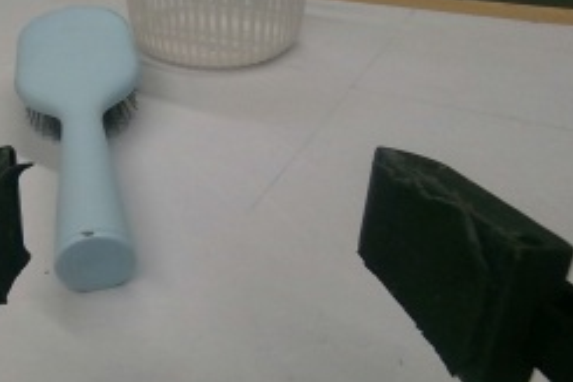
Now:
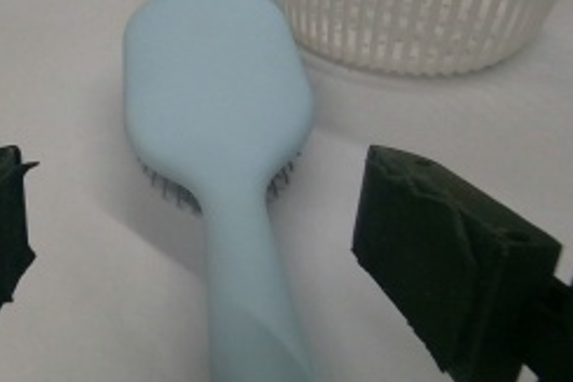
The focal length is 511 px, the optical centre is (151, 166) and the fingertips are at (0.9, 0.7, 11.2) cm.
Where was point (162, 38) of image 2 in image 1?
[44, 37]
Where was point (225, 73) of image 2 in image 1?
[83, 52]
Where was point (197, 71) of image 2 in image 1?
[65, 51]
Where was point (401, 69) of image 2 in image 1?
[208, 64]
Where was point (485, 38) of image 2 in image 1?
[260, 45]
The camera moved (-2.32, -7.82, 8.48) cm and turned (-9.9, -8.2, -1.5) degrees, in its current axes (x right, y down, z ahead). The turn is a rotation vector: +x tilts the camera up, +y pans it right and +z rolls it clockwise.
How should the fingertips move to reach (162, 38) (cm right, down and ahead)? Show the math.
Match in image 1: (44, 37)
Lens distortion: small
With the camera's turn undone = (44, 37) rotated by (9.9, 8.2, 1.5) degrees = (119, -61)
Shift in y = -61 - 38 = -99 px
Pixels from centre = -61 - 166 = -227 px
Depth = (focal length * move down - pixels from centre * move ahead) / shift = (511 * (-7.82) - (-227) * 8.48) / (-99) = (-3996.02 - (-1924.96)) / (-99) = -2071.06 / (-99) = 20.9 cm
Right of the camera = (x - centre x) * depth / focal length = (162 - 151) * 20.9 / 511 = 0.4 cm
Down from the camera = (y - centre y) * depth / focal length = (38 - 166) * 20.9 / 511 = -5.2 cm
From the fingertips = (right, down, depth) - fingertips = (0.4, -5.2, 20.9) - (0.9, 0.7, 11.2) = (-0.5, -5.9, 9.7) cm
Between the fingers? no
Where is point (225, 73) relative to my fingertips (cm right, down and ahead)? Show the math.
Match in image 1: (83, 52)
Lens distortion: small
With the camera's turn undone = (83, 52) rotated by (9.9, 8.2, 1.5) degrees = (159, -45)
Shift in y = -45 - 73 = -118 px
Pixels from centre = -45 - 166 = -211 px
Depth = (focal length * move down - pixels from centre * move ahead) / shift = (511 * (-7.82) - (-211) * 8.48) / (-118) = (-3996.02 - (-1789.28)) / (-118) = -2206.74 / (-118) = 18.7 cm
Right of the camera = (x - centre x) * depth / focal length = (225 - 151) * 18.7 / 511 = 2.7 cm
Down from the camera = (y - centre y) * depth / focal length = (73 - 166) * 18.7 / 511 = -3.4 cm
From the fingertips = (right, down, depth) - fingertips = (2.7, -3.4, 18.7) - (0.9, 0.7, 11.2) = (1.8, -4.1, 7.5) cm
Between the fingers? no
